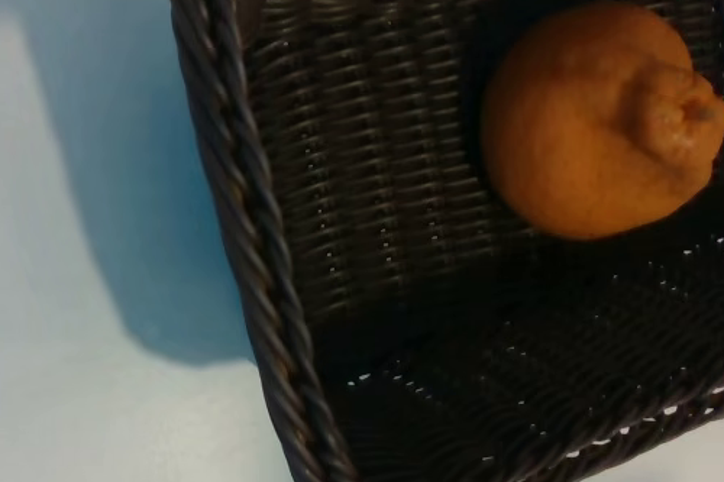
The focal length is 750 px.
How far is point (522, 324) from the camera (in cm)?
33.1
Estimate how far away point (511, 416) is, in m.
0.277
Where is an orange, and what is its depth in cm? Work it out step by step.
Position in the image: (601, 120)
Edges: (531, 28), (659, 219)
Size in the image = √((659 − 531)² + (219 − 28)²) = 230 px
Real size ≈ 9.1 cm
Distance from the camera = focal length × real size ÷ size in the image = 750 × 9.1 ÷ 230 = 29.7 cm
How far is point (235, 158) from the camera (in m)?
0.205
